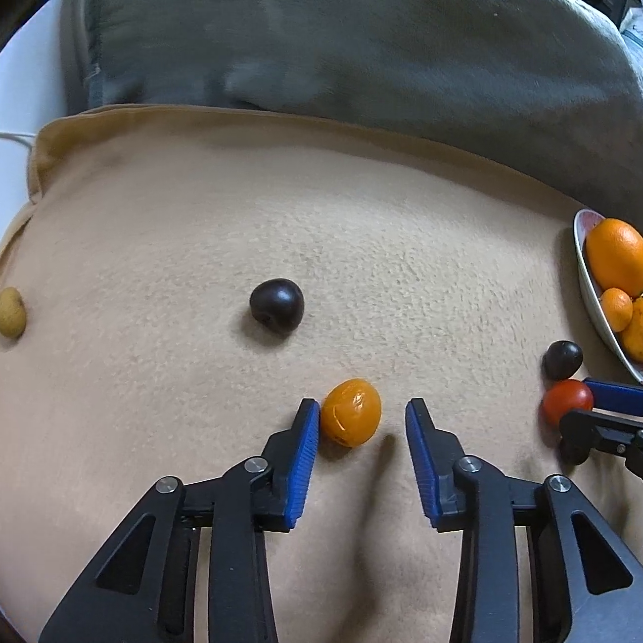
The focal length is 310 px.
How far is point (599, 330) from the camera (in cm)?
18.8
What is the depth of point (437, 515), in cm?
6.3
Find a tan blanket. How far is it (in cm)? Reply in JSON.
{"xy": [220, 222], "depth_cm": 14.4}
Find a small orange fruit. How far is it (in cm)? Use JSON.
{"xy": [351, 411], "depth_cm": 11.4}
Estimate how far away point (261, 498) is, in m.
0.067
